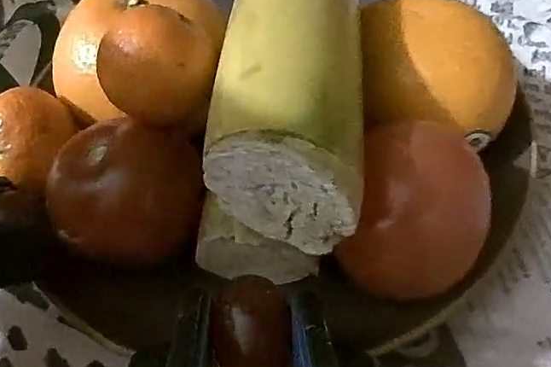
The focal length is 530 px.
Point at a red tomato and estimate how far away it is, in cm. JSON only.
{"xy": [418, 240], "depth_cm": 12.0}
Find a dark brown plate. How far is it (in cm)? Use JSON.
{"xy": [129, 309], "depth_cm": 14.5}
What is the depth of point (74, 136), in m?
0.151
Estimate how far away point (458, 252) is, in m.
0.122
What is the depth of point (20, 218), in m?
0.135
